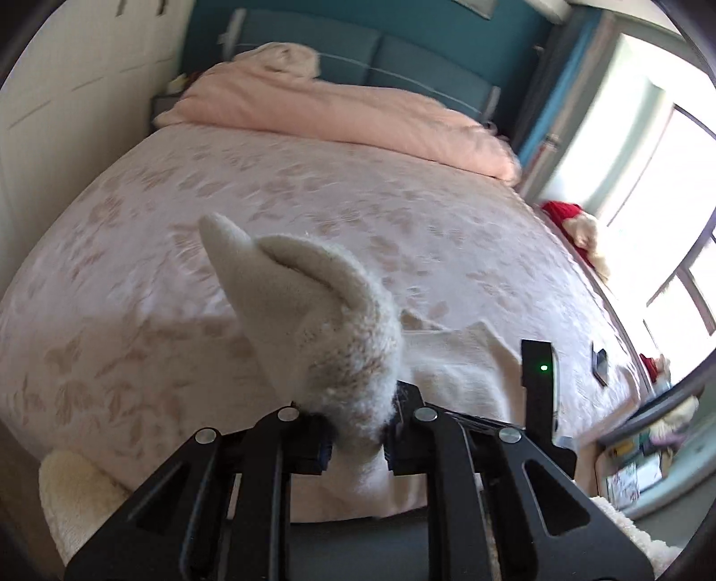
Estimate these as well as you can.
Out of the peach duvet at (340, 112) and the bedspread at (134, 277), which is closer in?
The bedspread
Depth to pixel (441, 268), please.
21.9 in
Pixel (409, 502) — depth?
8.9 in
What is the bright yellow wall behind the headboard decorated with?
That wall is teal, not yellow.
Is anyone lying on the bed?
No, nobody is lying on the bed.
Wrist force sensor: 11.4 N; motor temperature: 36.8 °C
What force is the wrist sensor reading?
11.4 N
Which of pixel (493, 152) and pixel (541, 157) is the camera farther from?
Pixel (541, 157)
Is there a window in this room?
Yes, on the right.
